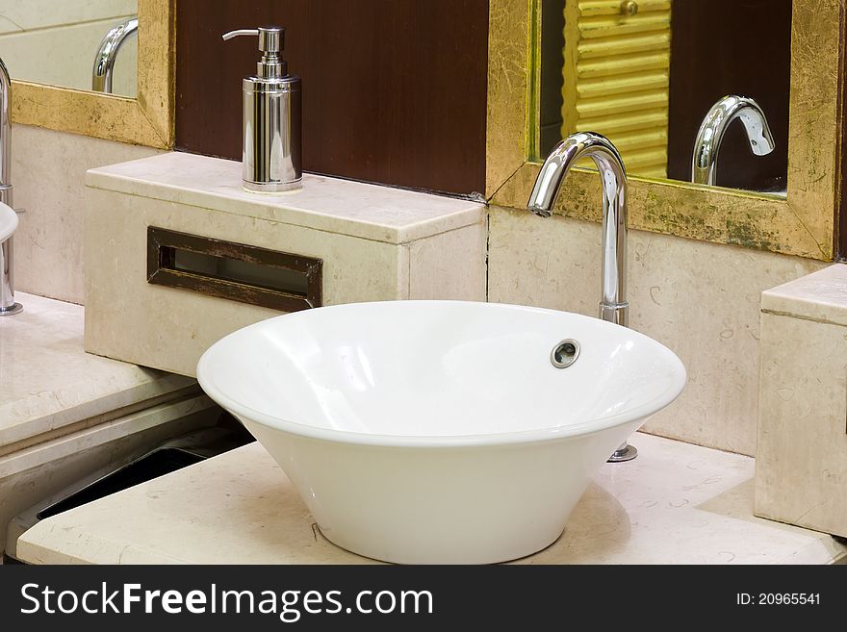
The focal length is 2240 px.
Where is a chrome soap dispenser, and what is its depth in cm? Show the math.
Location: (271, 117)
Edge pixels: (268, 27), (273, 190)
Apparent span = √((273 − 268)² + (190 − 27)²) = 163 px
Actual span ≈ 17.0 cm
Distance from the camera = focal length × actual span ÷ apparent span = 2240 × 17.0 ÷ 163 = 233.6 cm
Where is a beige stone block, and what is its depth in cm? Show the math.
Location: (279, 222)
Edge pixels: (86, 263), (484, 234)
Apparent span = √((484 − 86)² + (263 − 234)²) = 399 px
Actual span ≈ 41.7 cm
Distance from the camera = focal length × actual span ÷ apparent span = 2240 × 41.7 ÷ 399 = 234.1 cm
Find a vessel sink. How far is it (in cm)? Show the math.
Location: (440, 417)
Edge pixels: (205, 390), (675, 397)
Apparent span = √((675 − 205)² + (397 − 390)²) = 470 px
Actual span ≈ 41.9 cm
Distance from the camera = focal length × actual span ÷ apparent span = 2240 × 41.9 ÷ 470 = 199.7 cm
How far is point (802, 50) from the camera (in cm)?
206.8
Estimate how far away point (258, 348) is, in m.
2.03
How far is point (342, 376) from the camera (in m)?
2.08
